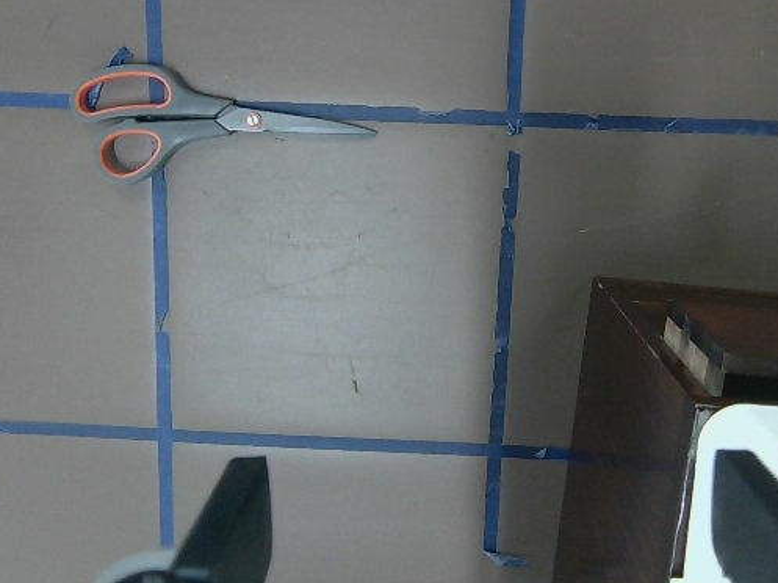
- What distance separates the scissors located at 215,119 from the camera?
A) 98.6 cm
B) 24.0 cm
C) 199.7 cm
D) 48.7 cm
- D)
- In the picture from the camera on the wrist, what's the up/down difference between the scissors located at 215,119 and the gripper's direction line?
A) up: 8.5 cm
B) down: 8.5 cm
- A)
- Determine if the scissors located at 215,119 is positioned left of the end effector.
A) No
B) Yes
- B)
